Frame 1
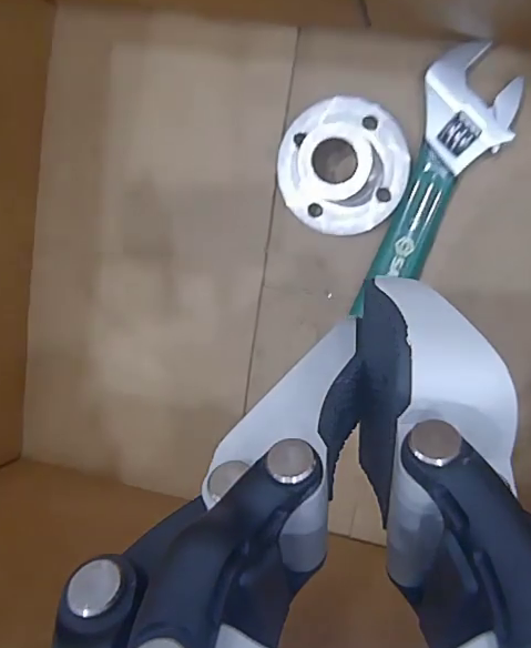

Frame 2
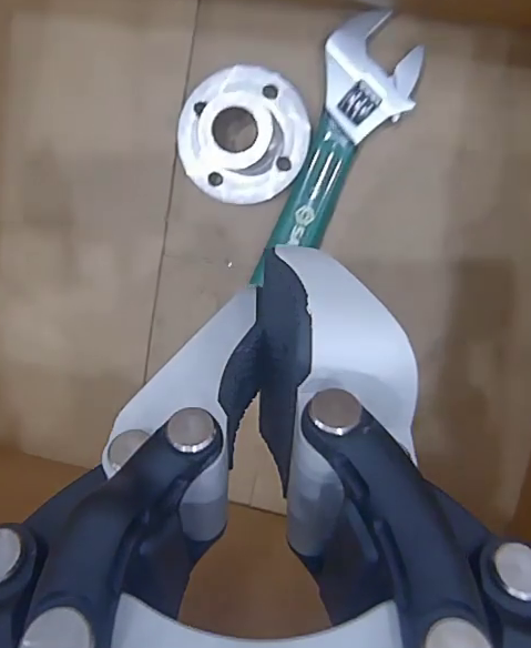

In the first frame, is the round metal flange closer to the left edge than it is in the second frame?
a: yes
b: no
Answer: b
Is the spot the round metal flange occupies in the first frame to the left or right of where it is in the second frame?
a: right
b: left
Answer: a
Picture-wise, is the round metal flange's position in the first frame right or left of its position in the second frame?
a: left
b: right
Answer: b
